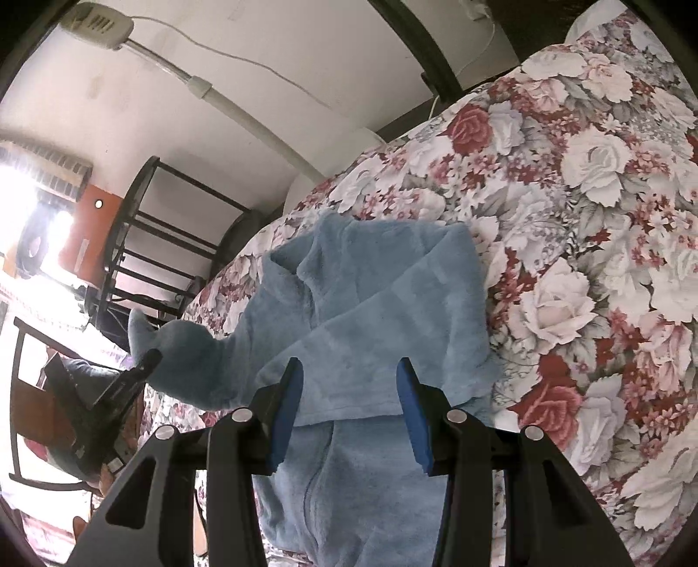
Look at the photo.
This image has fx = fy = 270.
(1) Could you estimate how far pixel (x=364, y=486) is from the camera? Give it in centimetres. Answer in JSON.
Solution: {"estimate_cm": 21}
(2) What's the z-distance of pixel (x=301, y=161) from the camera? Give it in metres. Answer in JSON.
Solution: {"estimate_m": 0.55}
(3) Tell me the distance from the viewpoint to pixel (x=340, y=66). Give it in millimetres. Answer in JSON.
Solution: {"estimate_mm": 473}
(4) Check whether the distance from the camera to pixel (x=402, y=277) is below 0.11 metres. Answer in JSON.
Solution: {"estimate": false}
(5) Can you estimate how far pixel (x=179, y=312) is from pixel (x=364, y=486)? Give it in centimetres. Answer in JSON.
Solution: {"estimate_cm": 120}
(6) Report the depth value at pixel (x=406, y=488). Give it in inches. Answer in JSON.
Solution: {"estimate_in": 7}
